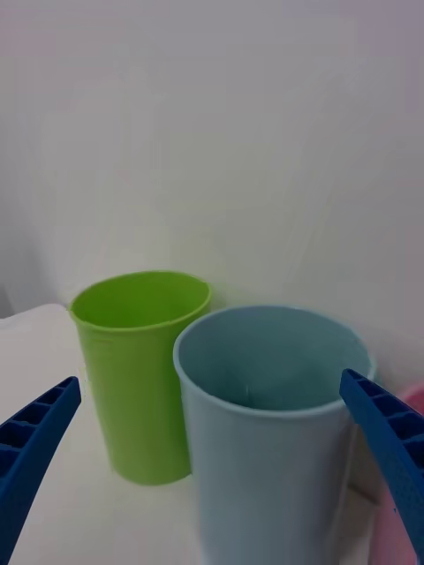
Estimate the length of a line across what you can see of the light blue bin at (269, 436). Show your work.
Real size ≈ 13.1 cm
Edge pixels: (188, 435), (352, 435)
Apparent size = 352 - 188 = 164 px
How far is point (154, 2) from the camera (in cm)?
39.7
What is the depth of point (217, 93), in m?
0.375
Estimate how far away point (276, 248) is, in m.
0.385
